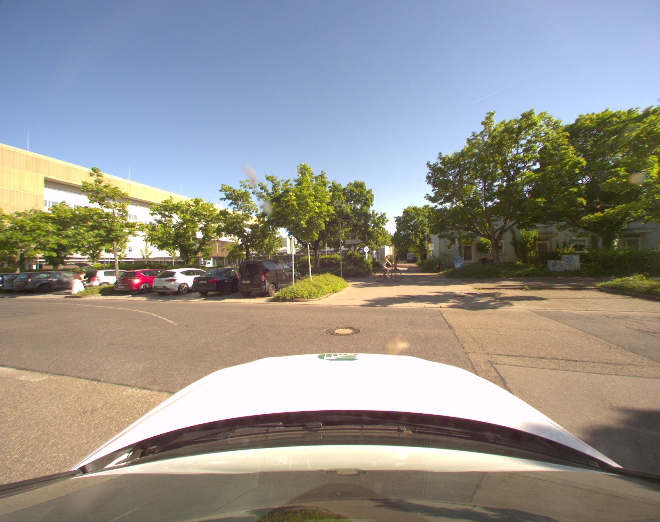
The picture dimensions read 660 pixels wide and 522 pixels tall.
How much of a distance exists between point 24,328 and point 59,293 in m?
15.0

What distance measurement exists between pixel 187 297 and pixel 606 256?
967 inches

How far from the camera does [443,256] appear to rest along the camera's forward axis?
30.3 metres

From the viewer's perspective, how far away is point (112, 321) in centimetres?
733

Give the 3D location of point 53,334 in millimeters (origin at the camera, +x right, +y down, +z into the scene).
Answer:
(-6916, 1816, 6073)

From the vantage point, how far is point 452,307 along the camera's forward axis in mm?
8348

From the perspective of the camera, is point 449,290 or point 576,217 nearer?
point 449,290

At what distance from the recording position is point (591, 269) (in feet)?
48.8

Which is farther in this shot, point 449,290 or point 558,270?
point 558,270

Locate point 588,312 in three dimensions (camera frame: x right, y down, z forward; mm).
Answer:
(7140, 1464, 6957)

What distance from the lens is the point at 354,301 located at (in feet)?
32.5

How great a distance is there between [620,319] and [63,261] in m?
51.3

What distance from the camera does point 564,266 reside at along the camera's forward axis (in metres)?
15.7

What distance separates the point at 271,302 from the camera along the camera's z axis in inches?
414

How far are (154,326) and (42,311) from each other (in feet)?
23.9

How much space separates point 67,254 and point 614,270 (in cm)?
5722

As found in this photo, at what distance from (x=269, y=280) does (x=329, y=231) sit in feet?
36.5

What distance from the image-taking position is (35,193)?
198 feet

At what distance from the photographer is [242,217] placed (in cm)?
2363

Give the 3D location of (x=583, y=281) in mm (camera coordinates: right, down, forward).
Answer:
(13026, 1114, 12937)

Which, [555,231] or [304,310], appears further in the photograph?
[555,231]

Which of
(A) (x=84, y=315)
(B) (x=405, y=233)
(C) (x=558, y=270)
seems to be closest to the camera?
(A) (x=84, y=315)

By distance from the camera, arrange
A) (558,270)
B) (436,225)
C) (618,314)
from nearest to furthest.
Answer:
(618,314)
(558,270)
(436,225)
